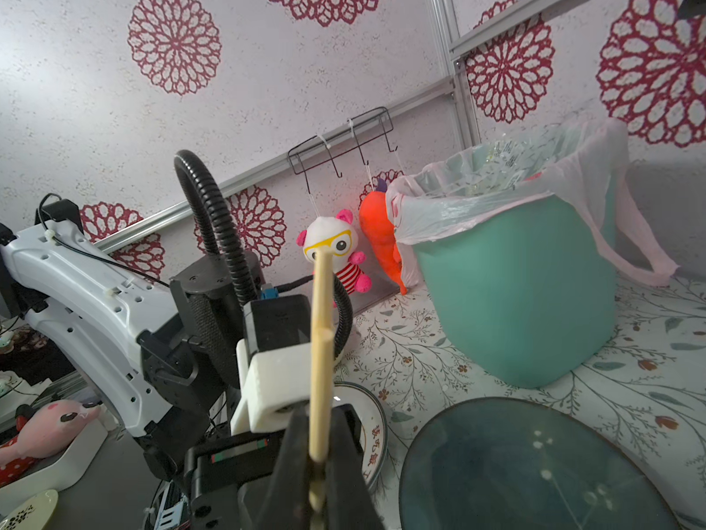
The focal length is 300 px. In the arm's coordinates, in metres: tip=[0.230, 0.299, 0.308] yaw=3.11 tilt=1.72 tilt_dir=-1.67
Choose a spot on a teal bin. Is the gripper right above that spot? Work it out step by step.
Teal bin: pixel (520, 278)
Spot straight below the gripper: below the picture
Offset right in the picture ≈ 0.184 m
Offset up in the picture ≈ 0.222 m
Picture right, in the arm's axes = (cos(yaw), sin(yaw)) = (cos(3.11), sin(3.11)) = (-1.000, 0.032)
Picture up, in the arm's axes = (-sin(yaw), cos(yaw)) = (-0.032, -1.000)
Move = offset right × picture right + offset up × picture up = 0.184 × (-1.000, 0.032) + 0.222 × (-0.032, -1.000) = (-0.191, -0.216) m
Goal = tip + move = (0.230, 0.299) + (-0.191, -0.216) = (0.039, 0.083) m
Distance to move = √((-0.191)² + (-0.216)²) = 0.288 m
Lined up (within 0.02 m)? 0.288 ≥ 0.02, so no
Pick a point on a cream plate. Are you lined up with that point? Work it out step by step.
Cream plate: pixel (349, 392)
Spot straight below the gripper: below the picture
Offset right in the picture ≈ -0.054 m
Offset up in the picture ≈ 0.323 m
Picture right, in the arm's axes = (cos(yaw), sin(yaw)) = (cos(3.11), sin(3.11)) = (-1.000, 0.032)
Picture up, in the arm's axes = (-sin(yaw), cos(yaw)) = (-0.032, -1.000)
Move = offset right × picture right + offset up × picture up = -0.054 × (-1.000, 0.032) + 0.323 × (-0.032, -1.000) = (0.044, -0.325) m
Goal = tip + move = (0.230, 0.299) + (0.044, -0.325) = (0.274, -0.026) m
Distance to move = √(0.044² + (-0.325)²) = 0.328 m
Lined up (within 0.02 m)? 0.328 ≥ 0.02, so no
